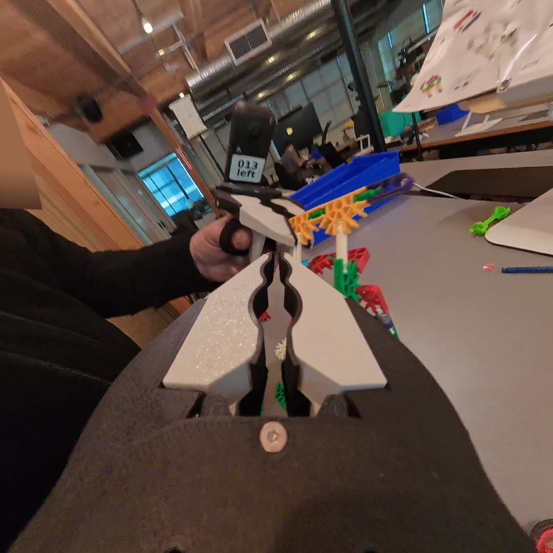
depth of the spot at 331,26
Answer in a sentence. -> The depth is 4.61 m.
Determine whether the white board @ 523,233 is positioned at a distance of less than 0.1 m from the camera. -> No
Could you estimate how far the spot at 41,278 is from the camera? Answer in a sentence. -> The depth is 0.27 m.
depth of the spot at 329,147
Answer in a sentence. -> That's 2.51 m.
